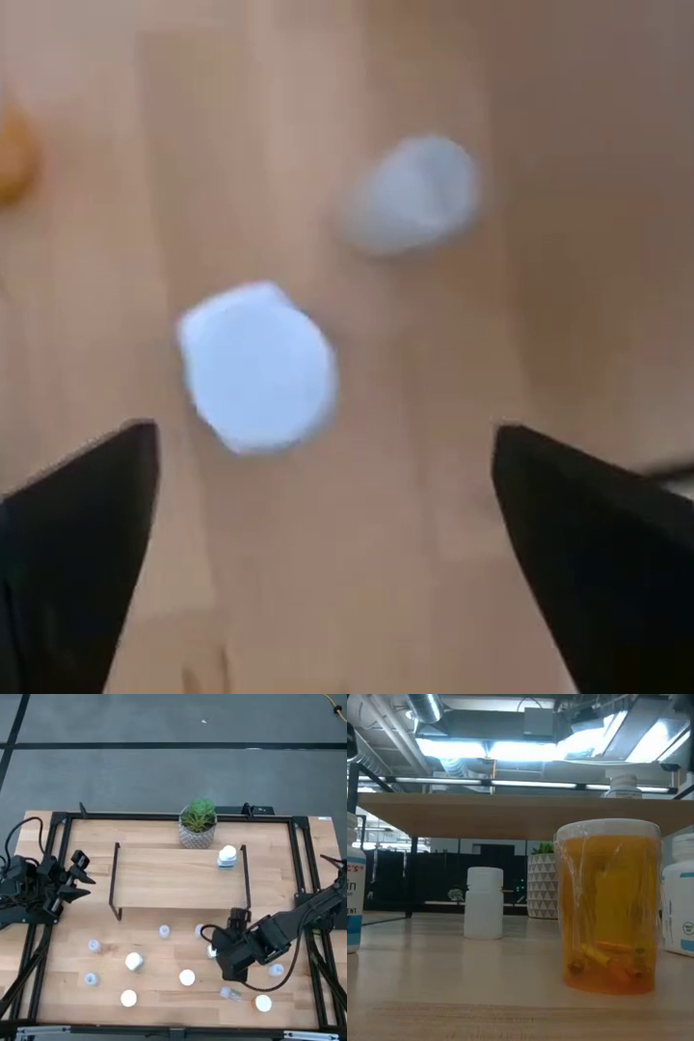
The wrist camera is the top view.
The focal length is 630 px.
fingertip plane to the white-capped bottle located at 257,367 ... 59 millimeters.
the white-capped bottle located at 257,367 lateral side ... Left.
